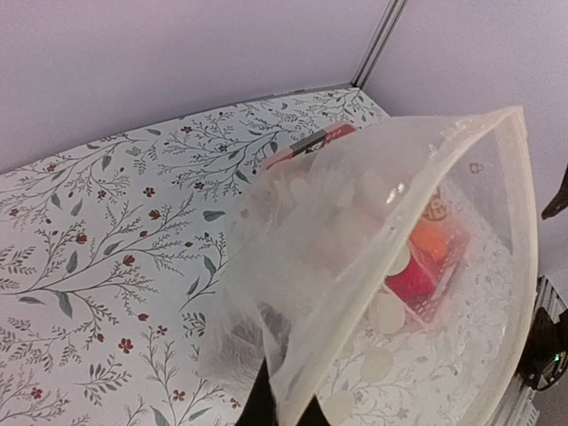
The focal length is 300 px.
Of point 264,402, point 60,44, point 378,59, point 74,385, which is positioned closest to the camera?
point 264,402

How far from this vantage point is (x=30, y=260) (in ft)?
0.954

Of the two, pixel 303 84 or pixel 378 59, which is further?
pixel 378 59

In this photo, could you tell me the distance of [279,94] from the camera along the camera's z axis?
651 millimetres

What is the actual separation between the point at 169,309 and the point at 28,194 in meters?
0.276

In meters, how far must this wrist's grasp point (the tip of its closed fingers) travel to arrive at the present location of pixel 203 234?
0.312

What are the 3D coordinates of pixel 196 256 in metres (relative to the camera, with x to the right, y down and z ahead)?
(-0.106, 0.060, 0.367)

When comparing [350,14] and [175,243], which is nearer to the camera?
[175,243]

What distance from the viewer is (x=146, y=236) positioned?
1.190 feet

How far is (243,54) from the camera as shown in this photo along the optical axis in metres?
0.503

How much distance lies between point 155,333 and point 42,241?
7.77 inches

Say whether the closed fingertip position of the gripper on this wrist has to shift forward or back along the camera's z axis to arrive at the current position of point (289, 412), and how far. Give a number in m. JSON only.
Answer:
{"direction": "back", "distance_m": 0.033}

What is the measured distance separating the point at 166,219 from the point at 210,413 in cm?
24.7

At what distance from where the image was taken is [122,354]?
0.273 metres

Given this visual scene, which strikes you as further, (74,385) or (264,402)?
(74,385)

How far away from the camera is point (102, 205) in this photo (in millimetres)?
367

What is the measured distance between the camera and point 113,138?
43.7 centimetres

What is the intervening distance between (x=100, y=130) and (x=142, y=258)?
0.248m

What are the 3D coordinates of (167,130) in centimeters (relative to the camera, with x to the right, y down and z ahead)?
(-19.3, -13.5, 47.9)

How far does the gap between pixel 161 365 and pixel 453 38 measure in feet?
2.672

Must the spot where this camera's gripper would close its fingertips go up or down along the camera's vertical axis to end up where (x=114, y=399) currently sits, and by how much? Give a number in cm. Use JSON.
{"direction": "down", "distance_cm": 14.9}

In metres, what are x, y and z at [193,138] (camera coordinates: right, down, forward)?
(-0.147, -0.119, 0.482)

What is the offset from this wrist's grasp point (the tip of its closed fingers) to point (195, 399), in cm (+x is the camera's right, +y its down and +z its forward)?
(-9.1, 15.0, 17.5)

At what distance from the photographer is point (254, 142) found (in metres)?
0.514

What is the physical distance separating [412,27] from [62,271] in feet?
2.798

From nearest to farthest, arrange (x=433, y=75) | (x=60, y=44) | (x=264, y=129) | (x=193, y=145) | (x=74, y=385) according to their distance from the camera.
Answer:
(x=74, y=385) < (x=60, y=44) < (x=193, y=145) < (x=264, y=129) < (x=433, y=75)

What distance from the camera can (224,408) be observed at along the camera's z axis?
27.1cm
